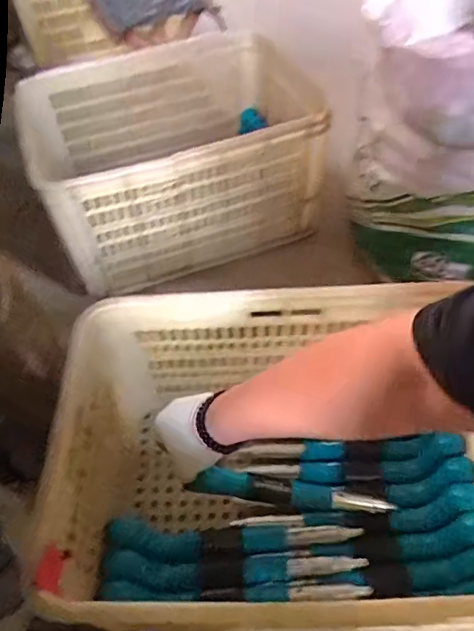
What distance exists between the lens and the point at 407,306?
0.650 meters

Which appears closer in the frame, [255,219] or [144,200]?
[144,200]

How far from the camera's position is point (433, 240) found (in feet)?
2.582

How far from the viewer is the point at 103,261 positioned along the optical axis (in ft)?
3.096

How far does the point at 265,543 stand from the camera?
2.234ft

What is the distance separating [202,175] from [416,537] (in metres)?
0.642

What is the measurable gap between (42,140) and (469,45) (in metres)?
0.845

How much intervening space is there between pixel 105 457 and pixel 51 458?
0.374 feet

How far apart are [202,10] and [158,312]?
85.2 cm

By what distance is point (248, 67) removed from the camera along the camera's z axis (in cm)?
115.0

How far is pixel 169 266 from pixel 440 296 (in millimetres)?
540

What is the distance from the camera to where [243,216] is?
38.47 inches

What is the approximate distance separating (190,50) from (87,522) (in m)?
0.962

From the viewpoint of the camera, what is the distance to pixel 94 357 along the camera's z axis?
67.4cm

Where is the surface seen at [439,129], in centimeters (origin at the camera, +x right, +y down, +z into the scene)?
(22.8, -21.0, 57.0)

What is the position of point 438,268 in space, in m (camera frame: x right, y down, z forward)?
(0.328, -0.077, 0.823)

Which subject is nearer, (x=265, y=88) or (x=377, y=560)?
(x=377, y=560)

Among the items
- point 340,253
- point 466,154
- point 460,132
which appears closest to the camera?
point 460,132

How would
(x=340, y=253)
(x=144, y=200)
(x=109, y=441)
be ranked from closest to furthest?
(x=109, y=441) < (x=144, y=200) < (x=340, y=253)

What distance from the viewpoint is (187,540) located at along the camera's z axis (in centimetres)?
67.7

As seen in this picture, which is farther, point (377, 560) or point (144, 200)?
point (144, 200)

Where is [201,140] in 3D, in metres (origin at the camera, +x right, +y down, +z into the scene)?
(-0.087, -0.428, 1.238)

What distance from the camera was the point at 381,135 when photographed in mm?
729
